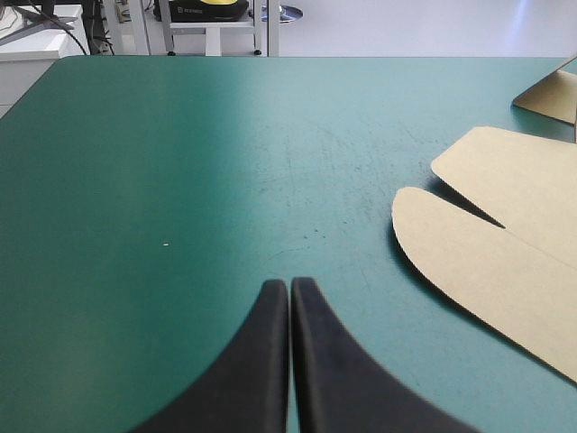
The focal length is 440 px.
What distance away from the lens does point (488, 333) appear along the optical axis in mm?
323

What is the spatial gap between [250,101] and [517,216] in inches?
13.95

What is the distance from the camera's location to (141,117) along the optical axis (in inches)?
22.08

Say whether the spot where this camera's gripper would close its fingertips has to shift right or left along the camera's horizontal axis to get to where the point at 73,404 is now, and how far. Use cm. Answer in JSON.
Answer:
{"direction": "left", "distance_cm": 13.0}

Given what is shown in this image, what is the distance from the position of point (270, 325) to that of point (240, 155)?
415 mm

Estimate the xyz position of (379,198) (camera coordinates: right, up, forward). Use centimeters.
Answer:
(9.4, -0.4, 44.4)

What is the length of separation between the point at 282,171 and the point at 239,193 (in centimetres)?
5.8

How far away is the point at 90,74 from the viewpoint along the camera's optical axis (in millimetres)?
658

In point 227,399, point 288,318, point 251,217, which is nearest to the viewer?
point 227,399

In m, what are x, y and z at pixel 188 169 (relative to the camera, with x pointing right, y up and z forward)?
(-0.102, 0.027, 0.475)

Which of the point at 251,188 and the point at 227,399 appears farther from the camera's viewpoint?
the point at 251,188

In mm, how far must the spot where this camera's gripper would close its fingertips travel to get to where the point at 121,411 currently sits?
208

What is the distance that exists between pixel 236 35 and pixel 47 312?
167.3 centimetres

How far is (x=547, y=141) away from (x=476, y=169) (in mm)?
123

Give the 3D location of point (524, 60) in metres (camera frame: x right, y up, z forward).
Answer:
(0.396, 0.221, 0.745)

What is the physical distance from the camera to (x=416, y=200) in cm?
44.0

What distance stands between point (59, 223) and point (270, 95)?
0.329 m

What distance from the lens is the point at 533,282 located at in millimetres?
362

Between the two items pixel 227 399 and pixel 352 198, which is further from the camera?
pixel 352 198

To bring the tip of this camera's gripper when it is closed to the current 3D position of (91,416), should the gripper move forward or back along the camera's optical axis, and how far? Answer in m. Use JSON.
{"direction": "forward", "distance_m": 0.150}

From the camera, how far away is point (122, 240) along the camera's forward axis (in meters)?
0.387

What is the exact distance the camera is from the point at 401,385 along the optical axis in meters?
0.070

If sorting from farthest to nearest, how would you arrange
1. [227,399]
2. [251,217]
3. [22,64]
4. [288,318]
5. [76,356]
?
[22,64], [251,217], [76,356], [288,318], [227,399]

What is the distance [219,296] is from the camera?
34.2 centimetres

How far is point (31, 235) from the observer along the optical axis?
389 mm

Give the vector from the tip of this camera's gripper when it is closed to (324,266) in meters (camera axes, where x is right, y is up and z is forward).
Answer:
(0.031, -0.028, 0.249)

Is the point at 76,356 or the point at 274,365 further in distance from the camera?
the point at 76,356
